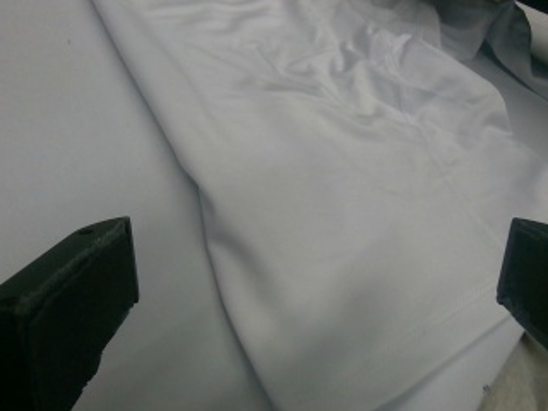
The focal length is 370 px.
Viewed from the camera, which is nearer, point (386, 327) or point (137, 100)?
point (386, 327)

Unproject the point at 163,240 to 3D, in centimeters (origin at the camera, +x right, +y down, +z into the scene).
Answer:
(-4.0, 1.3, 13.8)

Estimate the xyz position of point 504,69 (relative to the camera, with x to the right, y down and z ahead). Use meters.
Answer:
(0.171, -0.101, 0.270)

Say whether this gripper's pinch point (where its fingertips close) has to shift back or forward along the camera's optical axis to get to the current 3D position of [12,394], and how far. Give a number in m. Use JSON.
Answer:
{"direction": "back", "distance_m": 0.059}

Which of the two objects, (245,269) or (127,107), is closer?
(245,269)

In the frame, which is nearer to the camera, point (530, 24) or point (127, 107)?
point (127, 107)

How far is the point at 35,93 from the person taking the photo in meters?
0.16

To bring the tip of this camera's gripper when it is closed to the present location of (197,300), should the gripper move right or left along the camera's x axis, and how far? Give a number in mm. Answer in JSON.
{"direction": "left", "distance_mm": 39}

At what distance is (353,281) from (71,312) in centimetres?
10.6

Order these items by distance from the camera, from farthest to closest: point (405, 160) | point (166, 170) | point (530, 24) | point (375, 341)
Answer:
1. point (530, 24)
2. point (405, 160)
3. point (166, 170)
4. point (375, 341)

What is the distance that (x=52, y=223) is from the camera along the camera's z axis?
133mm

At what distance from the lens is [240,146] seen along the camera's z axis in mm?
169

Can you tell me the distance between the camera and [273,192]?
0.16 metres

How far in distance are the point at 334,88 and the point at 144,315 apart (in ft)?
0.50

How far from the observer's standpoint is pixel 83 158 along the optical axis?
0.491ft

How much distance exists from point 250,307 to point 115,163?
0.08 m

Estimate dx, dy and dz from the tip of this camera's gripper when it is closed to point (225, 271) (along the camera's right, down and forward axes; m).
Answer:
(-0.030, 0.016, 0.022)

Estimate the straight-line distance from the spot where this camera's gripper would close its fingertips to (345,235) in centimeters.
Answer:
4.6

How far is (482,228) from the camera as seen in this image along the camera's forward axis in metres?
0.18

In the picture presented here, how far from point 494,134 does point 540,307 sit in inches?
6.62

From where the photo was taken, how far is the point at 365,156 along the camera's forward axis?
0.602ft

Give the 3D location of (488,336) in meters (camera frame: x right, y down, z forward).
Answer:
(0.088, 0.054, 0.148)

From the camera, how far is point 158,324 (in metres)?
0.12

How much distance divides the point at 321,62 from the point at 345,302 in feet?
0.47

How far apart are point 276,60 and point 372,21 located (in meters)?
0.09

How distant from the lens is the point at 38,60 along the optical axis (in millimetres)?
172

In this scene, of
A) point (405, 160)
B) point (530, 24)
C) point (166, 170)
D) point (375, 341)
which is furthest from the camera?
point (530, 24)
